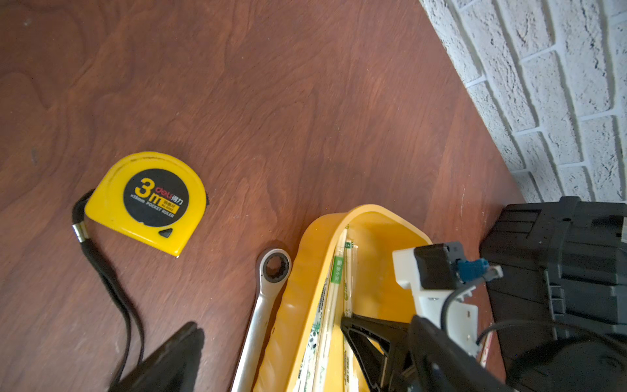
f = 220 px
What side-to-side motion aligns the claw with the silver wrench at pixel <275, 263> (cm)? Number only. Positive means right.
-3.3

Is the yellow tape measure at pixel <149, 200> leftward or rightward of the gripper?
left

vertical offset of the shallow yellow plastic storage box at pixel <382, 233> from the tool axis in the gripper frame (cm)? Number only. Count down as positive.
+6.0

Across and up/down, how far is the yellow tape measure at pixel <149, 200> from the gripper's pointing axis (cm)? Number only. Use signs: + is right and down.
(-10.0, -2.5)

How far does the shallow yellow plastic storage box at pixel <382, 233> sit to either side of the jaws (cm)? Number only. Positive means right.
+8.3

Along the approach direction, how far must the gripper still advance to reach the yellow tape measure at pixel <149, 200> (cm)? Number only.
5.9

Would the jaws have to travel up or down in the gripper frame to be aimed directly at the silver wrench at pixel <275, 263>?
down

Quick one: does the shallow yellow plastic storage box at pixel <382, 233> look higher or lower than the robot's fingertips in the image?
higher

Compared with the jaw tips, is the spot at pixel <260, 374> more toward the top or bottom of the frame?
bottom

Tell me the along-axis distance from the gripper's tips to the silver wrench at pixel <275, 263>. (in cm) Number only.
9.8

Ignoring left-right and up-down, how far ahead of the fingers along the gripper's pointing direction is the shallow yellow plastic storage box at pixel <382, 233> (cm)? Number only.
14.7

